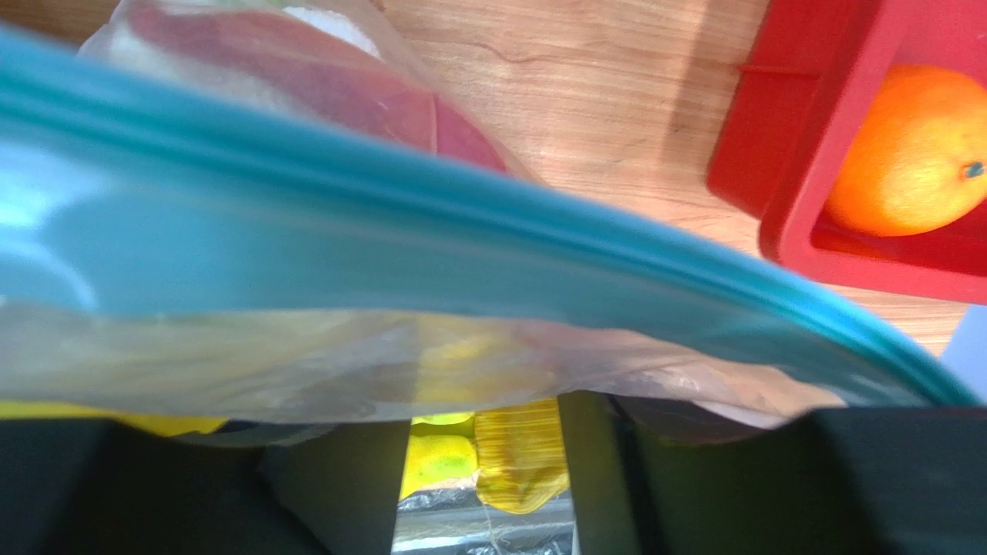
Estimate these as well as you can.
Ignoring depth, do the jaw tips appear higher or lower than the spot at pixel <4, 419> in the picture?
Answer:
Higher
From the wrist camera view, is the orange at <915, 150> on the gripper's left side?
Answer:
No
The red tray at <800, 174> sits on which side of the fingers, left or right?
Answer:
Right
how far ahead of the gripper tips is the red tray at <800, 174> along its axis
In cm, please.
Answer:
About 6.1 cm
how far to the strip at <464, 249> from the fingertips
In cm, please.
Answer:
About 6.5 cm
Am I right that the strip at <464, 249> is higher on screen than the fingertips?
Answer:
Yes
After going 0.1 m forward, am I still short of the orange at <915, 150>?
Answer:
No
